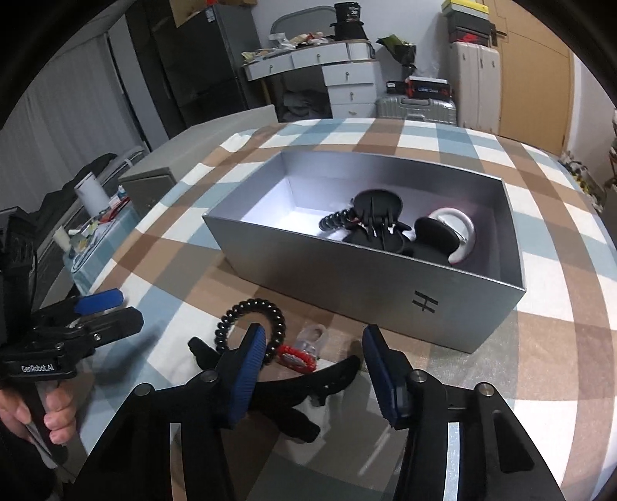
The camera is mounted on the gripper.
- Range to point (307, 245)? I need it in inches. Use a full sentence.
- The z-distance from the camera to point (307, 245) is 4.3in.
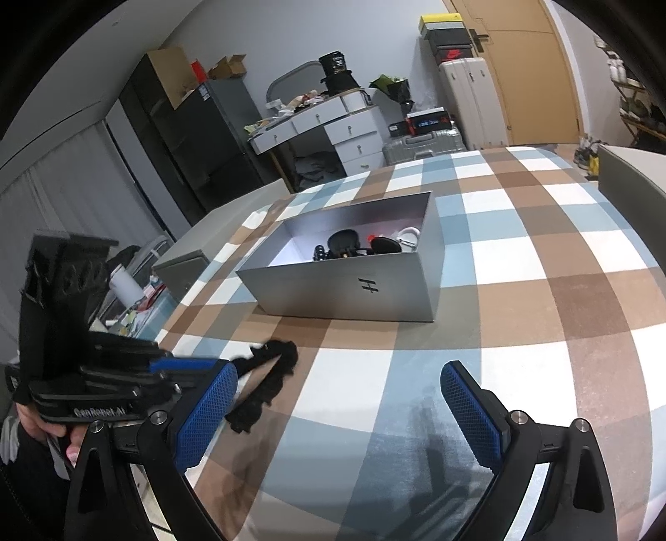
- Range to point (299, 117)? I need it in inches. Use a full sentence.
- The z-distance from the camera to point (299, 117) is 57.4in.
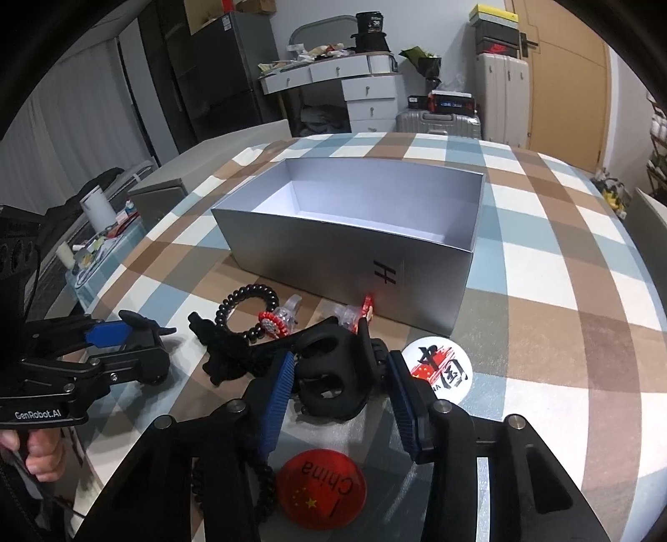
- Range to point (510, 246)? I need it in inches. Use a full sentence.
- The z-distance from the camera to point (510, 246) is 7.2in.
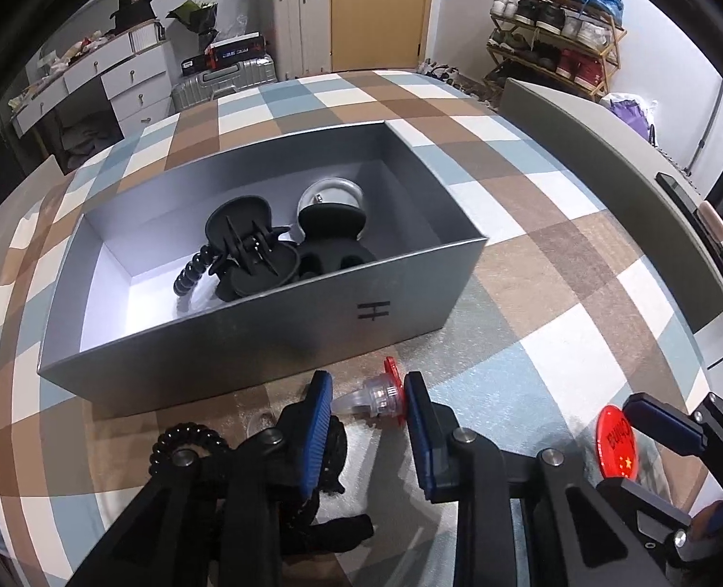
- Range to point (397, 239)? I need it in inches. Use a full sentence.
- The z-distance from the camera to point (397, 239) is 6.2in.
